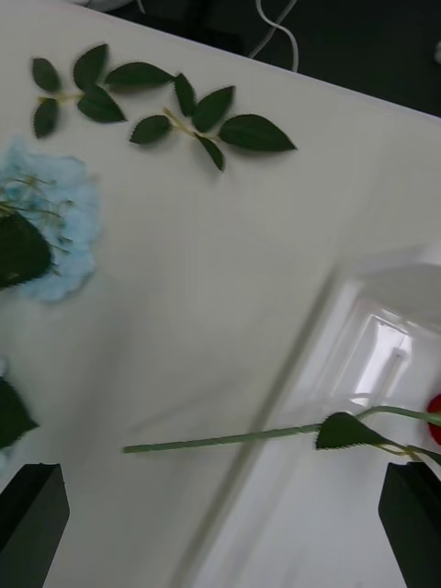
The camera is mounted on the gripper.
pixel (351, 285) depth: 306 mm
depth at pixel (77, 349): 352 mm
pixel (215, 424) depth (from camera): 326 mm
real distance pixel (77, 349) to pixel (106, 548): 183 mm
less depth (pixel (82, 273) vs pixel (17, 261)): pixel (17, 261)
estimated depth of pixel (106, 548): 324 mm
